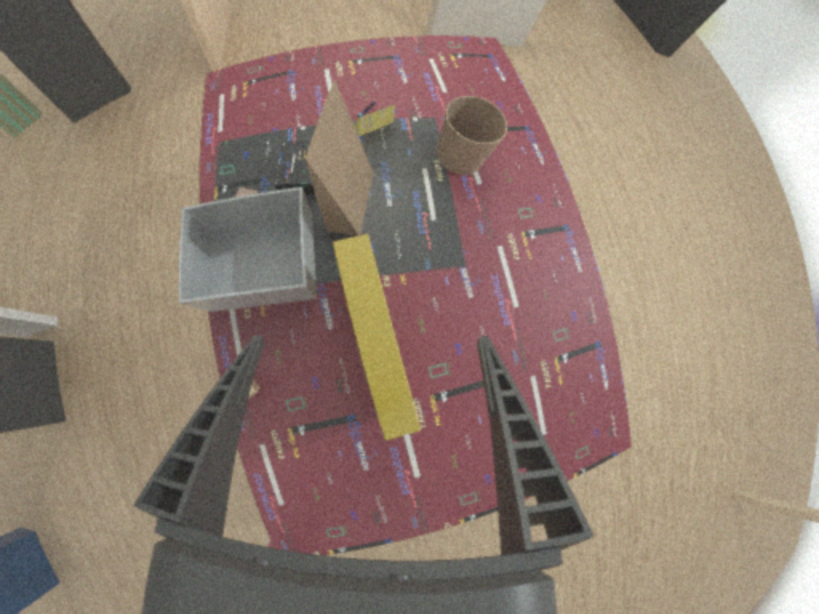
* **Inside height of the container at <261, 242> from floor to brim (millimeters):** 86
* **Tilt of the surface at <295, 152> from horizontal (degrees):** 0
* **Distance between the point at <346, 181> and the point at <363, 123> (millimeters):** 156
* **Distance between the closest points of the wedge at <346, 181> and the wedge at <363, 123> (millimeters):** 67
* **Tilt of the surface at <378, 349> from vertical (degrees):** 90
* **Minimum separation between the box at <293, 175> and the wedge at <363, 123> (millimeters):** 66
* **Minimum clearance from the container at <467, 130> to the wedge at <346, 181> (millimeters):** 107
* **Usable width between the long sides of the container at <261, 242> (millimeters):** 119
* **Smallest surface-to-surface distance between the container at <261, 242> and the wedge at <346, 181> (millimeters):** 20
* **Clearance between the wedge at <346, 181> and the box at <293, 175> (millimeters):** 30
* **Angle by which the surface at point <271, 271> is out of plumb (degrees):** 90
